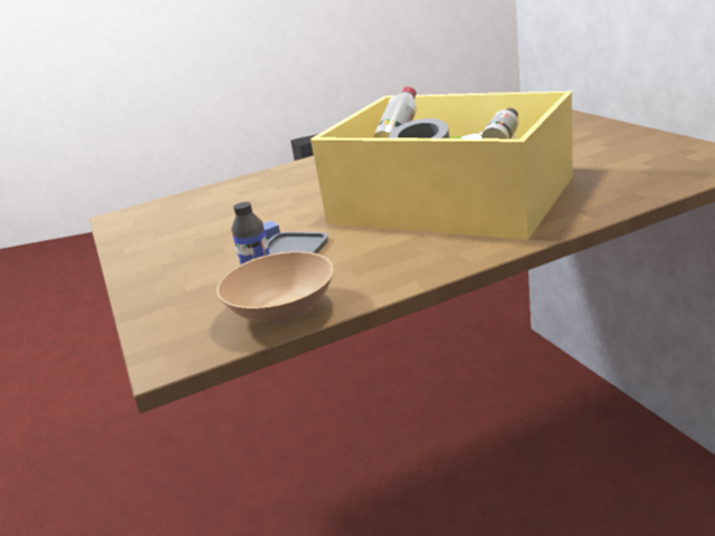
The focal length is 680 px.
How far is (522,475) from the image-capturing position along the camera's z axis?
1.733m

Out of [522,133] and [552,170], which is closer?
[552,170]

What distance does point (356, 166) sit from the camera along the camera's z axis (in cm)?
124.1

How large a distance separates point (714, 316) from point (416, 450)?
2.695 feet

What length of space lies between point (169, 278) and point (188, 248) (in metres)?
0.127

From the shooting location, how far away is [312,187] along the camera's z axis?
154.7 cm

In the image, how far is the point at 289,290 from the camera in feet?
3.581

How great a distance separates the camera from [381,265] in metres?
1.138

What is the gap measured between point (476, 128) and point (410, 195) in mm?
294

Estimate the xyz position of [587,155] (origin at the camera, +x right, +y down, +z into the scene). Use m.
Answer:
(0.489, -0.239, 1.458)

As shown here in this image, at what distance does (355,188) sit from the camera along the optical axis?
49.78 inches

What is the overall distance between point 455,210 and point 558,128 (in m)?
0.249

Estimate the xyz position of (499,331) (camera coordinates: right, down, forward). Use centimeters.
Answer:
(48.6, 21.5, 233.4)

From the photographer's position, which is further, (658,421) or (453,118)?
(658,421)

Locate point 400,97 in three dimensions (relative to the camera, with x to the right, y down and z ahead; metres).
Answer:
(0.083, -0.327, 1.316)

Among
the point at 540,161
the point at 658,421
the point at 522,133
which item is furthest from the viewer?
the point at 658,421

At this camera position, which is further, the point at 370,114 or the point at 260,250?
the point at 370,114

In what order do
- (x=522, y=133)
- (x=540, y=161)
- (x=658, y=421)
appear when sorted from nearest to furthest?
(x=540, y=161) → (x=522, y=133) → (x=658, y=421)

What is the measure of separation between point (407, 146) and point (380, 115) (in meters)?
0.318

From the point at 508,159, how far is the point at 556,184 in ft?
0.709

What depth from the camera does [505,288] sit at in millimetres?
2586

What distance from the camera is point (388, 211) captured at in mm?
1253

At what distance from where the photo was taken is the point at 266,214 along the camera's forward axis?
143.1cm
